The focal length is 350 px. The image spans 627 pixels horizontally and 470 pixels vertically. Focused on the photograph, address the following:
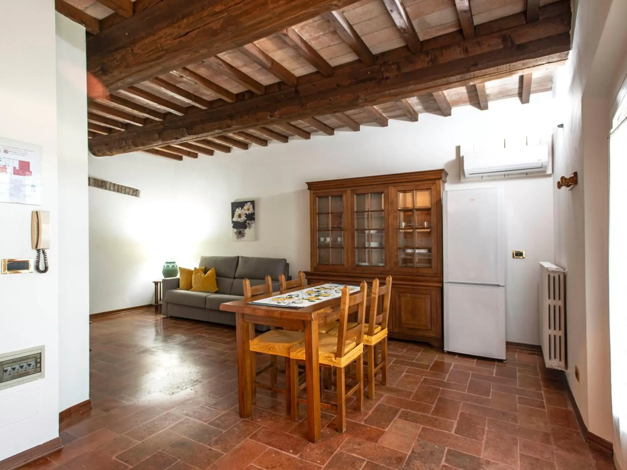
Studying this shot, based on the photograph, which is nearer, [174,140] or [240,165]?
[174,140]

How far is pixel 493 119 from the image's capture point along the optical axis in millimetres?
4214

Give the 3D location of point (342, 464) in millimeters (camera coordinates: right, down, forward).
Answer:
(162, 1301, 1995)

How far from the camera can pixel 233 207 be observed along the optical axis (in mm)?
6208

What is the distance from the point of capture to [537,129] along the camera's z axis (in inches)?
158

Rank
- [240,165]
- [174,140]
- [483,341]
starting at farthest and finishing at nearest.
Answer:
[240,165], [174,140], [483,341]

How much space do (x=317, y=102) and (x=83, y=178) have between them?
2257 mm

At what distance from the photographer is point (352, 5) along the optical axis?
8.17 ft

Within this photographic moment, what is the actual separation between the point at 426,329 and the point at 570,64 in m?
2.83

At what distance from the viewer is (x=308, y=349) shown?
2.28m

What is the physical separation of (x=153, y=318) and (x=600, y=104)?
6.02 meters

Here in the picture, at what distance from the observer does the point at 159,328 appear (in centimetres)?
507

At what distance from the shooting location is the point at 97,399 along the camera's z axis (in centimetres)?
277

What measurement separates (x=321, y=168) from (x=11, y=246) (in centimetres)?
404

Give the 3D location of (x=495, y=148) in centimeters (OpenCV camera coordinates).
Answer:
(211, -100, 417)

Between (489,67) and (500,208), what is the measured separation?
1476mm

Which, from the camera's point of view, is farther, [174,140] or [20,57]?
[174,140]

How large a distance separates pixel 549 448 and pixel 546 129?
10.6 ft

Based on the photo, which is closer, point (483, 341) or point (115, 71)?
point (115, 71)

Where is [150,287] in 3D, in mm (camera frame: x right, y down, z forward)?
(-3127, 1007, 6568)

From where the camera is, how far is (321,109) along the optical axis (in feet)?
12.1

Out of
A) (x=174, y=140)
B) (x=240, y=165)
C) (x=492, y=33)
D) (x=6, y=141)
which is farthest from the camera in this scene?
(x=240, y=165)

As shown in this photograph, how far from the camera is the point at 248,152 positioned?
19.9ft
